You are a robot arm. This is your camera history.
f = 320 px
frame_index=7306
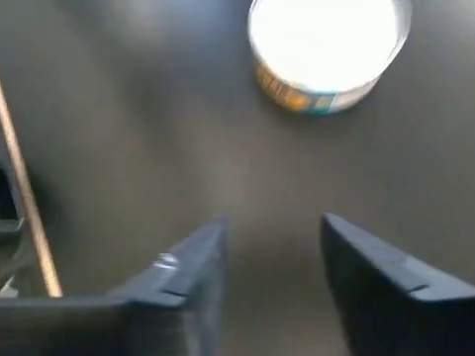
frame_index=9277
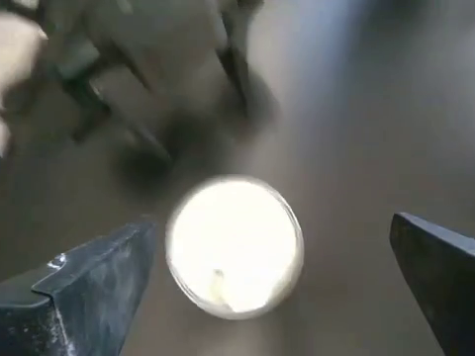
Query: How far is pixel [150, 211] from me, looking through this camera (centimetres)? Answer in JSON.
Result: {"result_cm": 25.7}
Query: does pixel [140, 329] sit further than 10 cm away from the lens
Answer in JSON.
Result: {"result": true}
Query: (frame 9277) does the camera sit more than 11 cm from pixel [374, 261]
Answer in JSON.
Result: {"result": true}
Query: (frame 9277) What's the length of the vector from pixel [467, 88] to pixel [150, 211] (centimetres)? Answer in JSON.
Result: {"result_cm": 28.2}
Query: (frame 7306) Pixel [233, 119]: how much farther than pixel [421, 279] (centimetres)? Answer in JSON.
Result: {"result_cm": 13.8}
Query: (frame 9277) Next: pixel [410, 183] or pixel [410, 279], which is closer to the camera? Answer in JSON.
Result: {"result": "pixel [410, 279]"}
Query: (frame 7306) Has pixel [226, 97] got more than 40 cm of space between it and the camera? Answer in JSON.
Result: {"result": false}
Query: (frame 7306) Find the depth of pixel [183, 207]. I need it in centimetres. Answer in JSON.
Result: {"result_cm": 19.1}
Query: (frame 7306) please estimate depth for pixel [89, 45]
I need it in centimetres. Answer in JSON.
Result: {"result_cm": 22.3}
